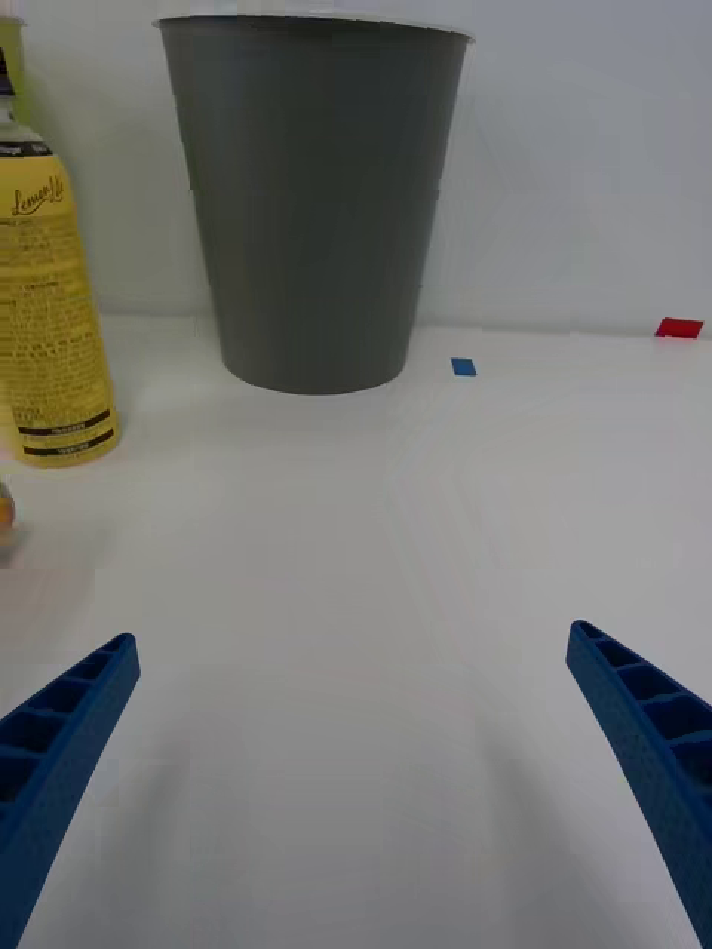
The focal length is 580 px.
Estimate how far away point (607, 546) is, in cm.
30.6
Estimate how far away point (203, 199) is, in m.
0.391
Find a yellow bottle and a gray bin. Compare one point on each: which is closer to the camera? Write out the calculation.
Yellow bottle: pixel (54, 319), depth ≈ 30.1 cm
Gray bin: pixel (313, 208), depth ≈ 36.5 cm
Compare the depths: 30.1 < 36.5
Closer to the camera: yellow bottle
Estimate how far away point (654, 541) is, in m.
0.312
